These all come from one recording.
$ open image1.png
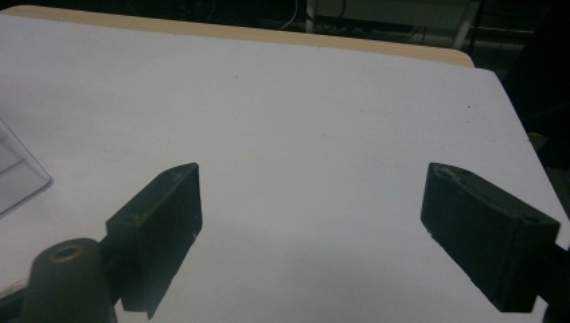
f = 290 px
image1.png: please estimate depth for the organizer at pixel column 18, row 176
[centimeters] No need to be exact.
Approximately 21 centimeters.

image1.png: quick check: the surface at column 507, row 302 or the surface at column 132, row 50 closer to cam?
The surface at column 507, row 302.

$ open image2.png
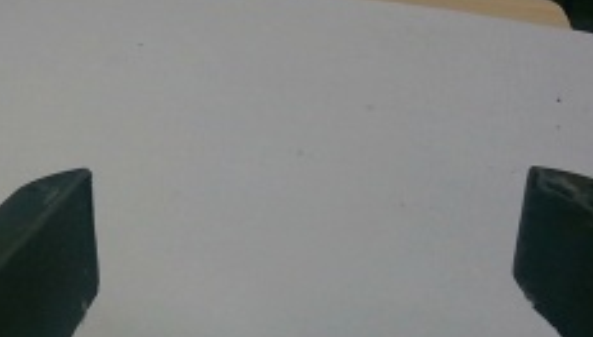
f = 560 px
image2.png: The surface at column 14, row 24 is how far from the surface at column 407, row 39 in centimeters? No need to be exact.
Approximately 24 centimeters.

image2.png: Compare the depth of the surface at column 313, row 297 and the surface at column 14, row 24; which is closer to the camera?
The surface at column 313, row 297.

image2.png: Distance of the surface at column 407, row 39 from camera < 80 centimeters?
Yes.

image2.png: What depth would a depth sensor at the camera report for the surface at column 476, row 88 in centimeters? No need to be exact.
Approximately 30 centimeters.

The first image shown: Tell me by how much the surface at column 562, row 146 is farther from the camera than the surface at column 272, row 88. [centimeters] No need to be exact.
Approximately 66 centimeters.

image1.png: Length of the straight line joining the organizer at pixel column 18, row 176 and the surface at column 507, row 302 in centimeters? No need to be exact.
Approximately 29 centimeters.

